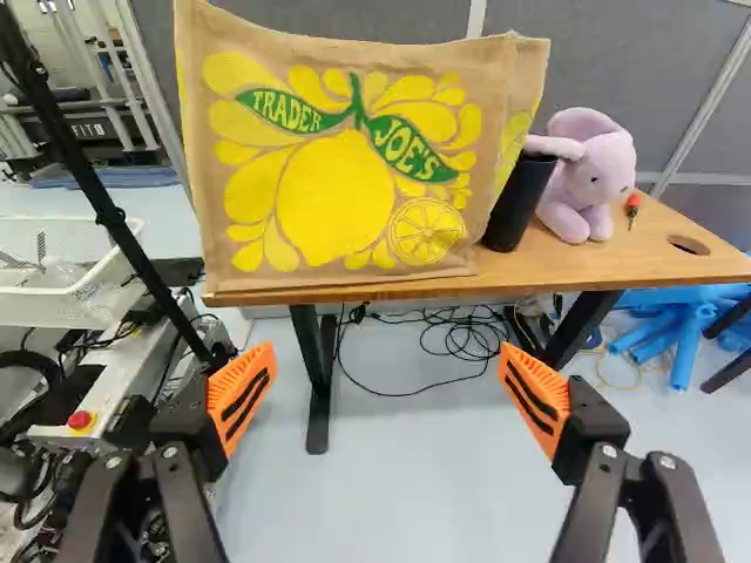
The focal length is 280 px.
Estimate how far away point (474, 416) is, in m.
0.987
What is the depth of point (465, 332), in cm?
127.9
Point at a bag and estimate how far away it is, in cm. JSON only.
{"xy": [342, 176], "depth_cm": 41.7}
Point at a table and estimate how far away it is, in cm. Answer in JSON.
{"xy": [657, 263], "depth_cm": 52.5}
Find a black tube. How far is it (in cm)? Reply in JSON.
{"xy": [519, 204], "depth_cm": 47.0}
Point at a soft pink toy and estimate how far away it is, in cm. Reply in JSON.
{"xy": [599, 170], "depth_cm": 49.4}
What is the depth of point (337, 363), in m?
1.140
